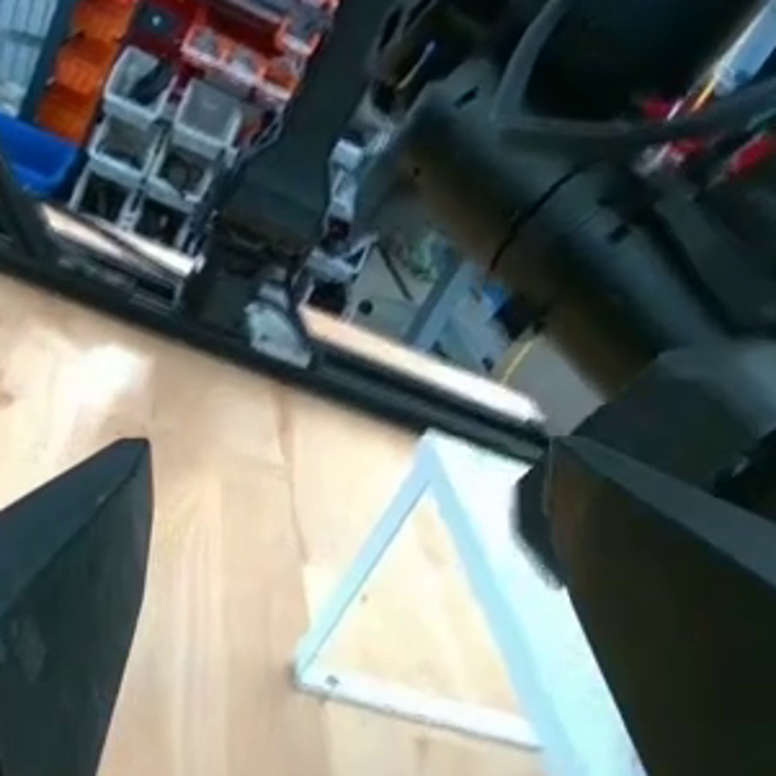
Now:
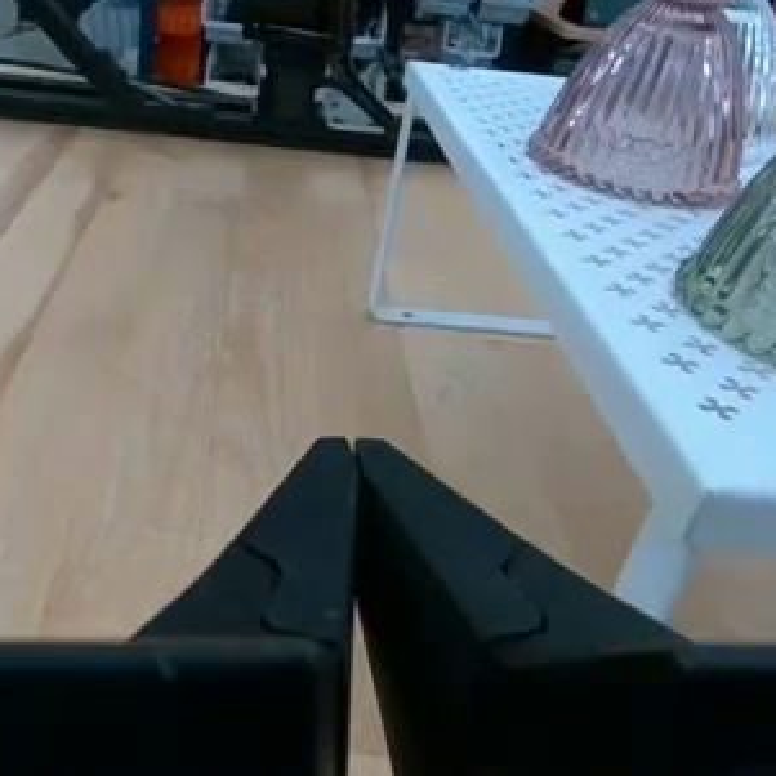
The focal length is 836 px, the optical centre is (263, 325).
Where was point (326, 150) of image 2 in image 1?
[240, 363]
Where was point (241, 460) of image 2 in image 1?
out of view
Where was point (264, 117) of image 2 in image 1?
[188, 315]
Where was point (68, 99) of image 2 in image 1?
out of view
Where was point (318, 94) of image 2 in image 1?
[251, 305]
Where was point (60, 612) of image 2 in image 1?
out of view
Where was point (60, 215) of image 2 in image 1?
out of view
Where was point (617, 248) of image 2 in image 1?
out of view
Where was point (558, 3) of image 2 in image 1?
hidden
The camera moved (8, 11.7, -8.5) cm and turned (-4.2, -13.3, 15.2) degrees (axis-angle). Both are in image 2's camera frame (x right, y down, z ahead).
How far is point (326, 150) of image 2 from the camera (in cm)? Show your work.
In image 1: (240, 363)
Lens distortion: small
Without the rotation = (240, 363) rotated by (4.2, 13.3, -15.2) degrees = (437, 281)
Disparity in y = 281 − 150 = 131 px
Pixels from centre = 281 − 325 = -44 px
Depth = (focal length × move down − pixels from centre × move ahead) / disparity = (836 × 11.7 − (-44) × (-8.5)) / 131 = (9781.2 − 374) / 131 = 9407.2 / 131 = 71.8 cm
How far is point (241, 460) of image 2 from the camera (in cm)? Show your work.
In image 1: out of view, so can't triangulate
Estimated depth ≈ 33.9 cm
